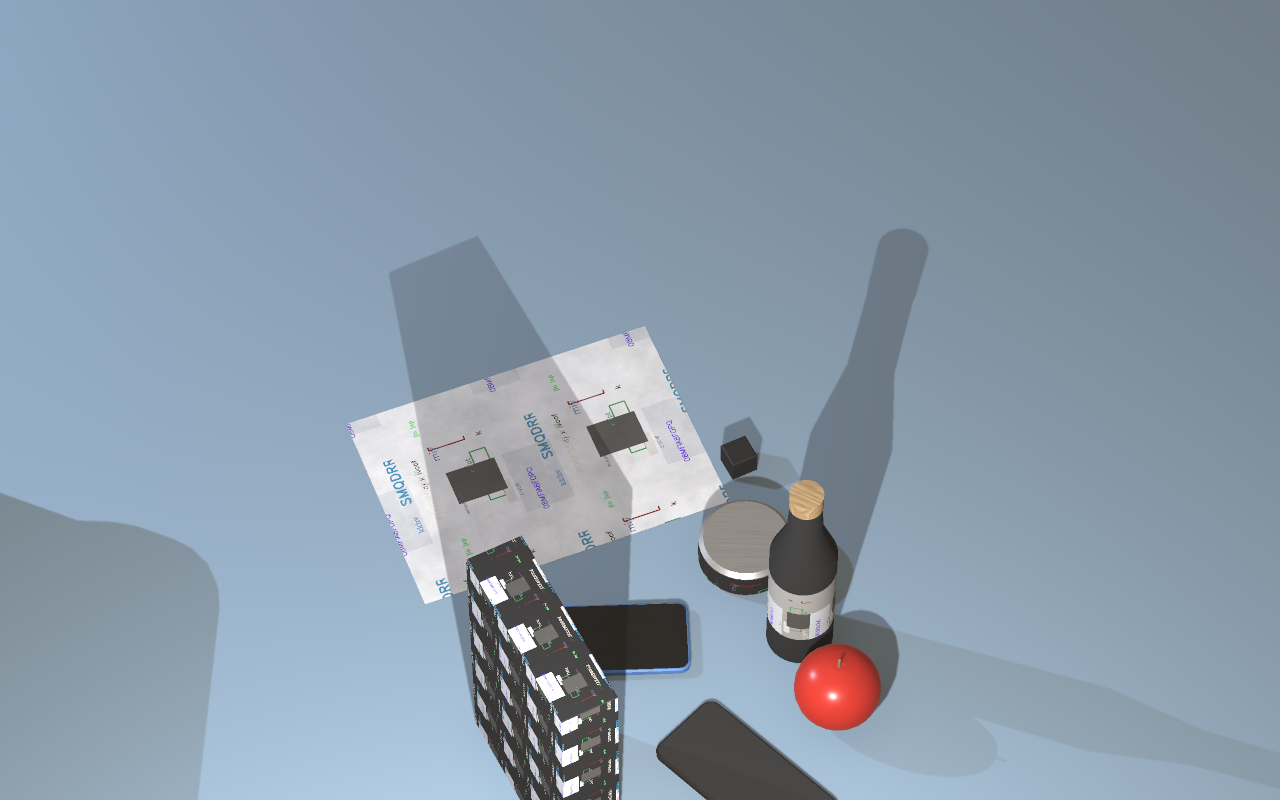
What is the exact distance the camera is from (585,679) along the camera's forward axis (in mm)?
3870

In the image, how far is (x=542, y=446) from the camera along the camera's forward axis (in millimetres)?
4325

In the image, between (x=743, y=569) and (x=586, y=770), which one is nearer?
(x=586, y=770)

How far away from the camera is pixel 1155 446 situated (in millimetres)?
4325

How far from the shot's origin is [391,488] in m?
4.299

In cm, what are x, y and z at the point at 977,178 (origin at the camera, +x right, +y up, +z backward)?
(32.3, 21.2, -449.7)

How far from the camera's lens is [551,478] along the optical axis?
4.305 m

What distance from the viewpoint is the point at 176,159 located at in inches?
177.57

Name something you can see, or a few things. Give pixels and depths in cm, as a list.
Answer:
- box [538, 683]: 386.9 cm

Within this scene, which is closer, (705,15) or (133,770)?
(133,770)

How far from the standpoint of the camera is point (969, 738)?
163.47 inches

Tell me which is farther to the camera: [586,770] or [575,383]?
[575,383]

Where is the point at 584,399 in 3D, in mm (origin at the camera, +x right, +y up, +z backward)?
(-51, 0, -4354)

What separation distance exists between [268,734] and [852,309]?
69.9cm

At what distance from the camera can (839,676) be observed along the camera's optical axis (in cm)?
410.6

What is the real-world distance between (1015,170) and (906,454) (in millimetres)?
345

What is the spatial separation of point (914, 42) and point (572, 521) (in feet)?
2.116

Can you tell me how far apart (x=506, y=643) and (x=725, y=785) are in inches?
11.91
